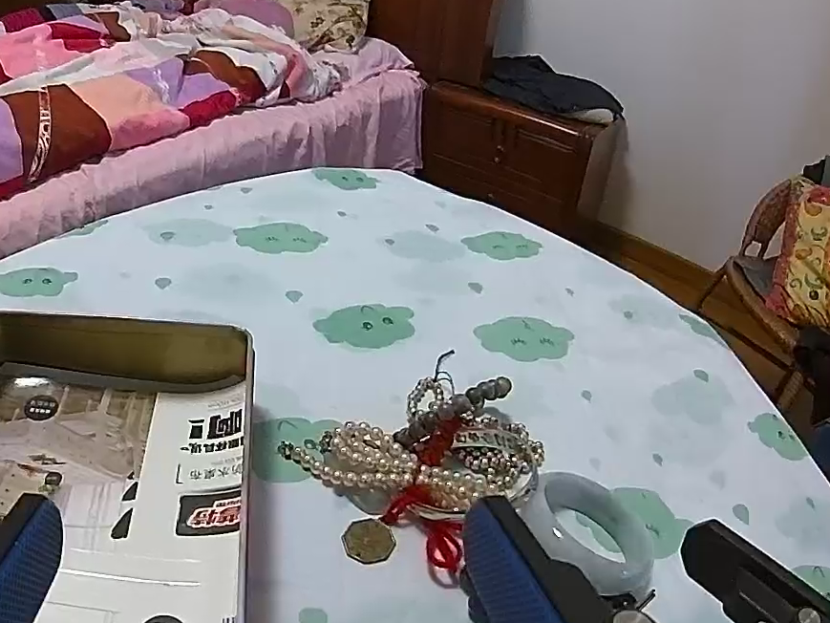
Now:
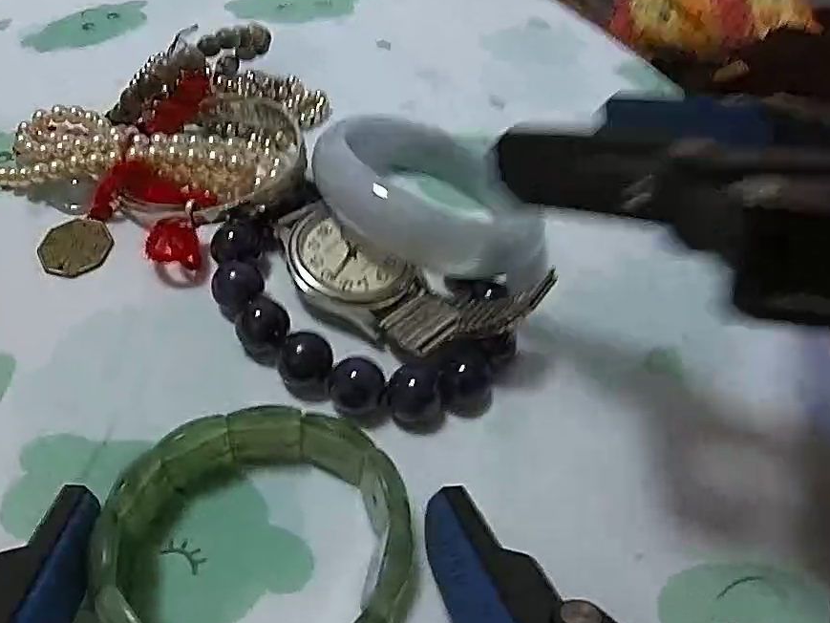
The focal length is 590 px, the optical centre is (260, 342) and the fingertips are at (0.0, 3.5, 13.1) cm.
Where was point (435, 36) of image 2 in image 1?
[622, 385]
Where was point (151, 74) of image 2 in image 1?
[434, 412]
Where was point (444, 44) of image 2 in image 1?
[628, 394]
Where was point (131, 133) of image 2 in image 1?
[418, 461]
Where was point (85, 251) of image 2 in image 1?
[377, 547]
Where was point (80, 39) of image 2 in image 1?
[362, 339]
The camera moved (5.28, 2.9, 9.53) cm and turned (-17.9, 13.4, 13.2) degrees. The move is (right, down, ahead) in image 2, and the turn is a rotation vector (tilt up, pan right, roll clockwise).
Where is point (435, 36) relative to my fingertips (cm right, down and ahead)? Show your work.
Same point in image 1: (622, 385)
Lens distortion: too large to triangulate
Depth ≈ 25.1 cm
Right of the camera ≈ 8.5 cm
Down from the camera ≈ -15.0 cm
From the fingertips = (right, down, depth) - fingertips = (8.5, -15.0, 25.1) - (0.0, 3.5, 13.1) = (8.5, -18.5, 12.0) cm
Between the fingers? no
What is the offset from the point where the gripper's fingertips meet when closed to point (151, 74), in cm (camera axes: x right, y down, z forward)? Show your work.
Same point in image 1: (434, 412)
Lens distortion: too large to triangulate
Depth ≈ 18.7 cm
Right of the camera ≈ -3.8 cm
Down from the camera ≈ -9.3 cm
From the fingertips = (right, down, depth) - fingertips = (-3.8, -9.3, 18.7) - (0.0, 3.5, 13.1) = (-3.8, -12.8, 5.6) cm
Between the fingers? no
